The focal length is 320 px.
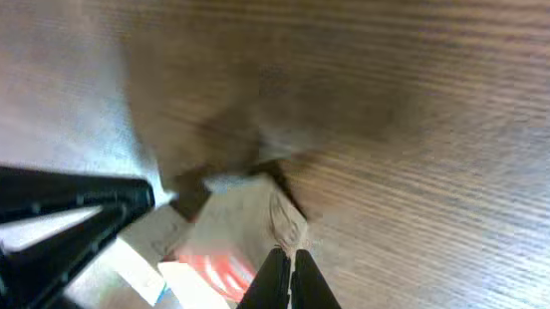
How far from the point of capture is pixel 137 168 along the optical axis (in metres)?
0.173

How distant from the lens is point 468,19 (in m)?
0.072

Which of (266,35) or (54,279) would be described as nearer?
(266,35)

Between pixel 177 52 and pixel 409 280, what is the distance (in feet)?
0.391

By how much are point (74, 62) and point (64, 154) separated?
0.076 meters

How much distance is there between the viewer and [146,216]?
0.523 ft

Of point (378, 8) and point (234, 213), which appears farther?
point (234, 213)

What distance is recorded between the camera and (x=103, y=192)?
14.2cm

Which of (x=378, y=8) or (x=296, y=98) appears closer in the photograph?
(x=378, y=8)

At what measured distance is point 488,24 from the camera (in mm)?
71

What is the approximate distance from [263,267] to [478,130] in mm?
65

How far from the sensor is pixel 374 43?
3.37 inches

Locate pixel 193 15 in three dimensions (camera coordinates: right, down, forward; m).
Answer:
(-0.028, -0.049, 0.113)

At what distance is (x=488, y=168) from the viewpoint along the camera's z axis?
3.30 inches

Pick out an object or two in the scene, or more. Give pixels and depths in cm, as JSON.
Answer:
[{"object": "blurred block", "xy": [236, 232], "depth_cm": 10.4}]

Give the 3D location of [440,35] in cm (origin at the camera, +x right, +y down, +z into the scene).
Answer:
(4.1, -2.9, 7.7)

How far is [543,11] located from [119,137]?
0.569ft

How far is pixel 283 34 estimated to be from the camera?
0.322ft
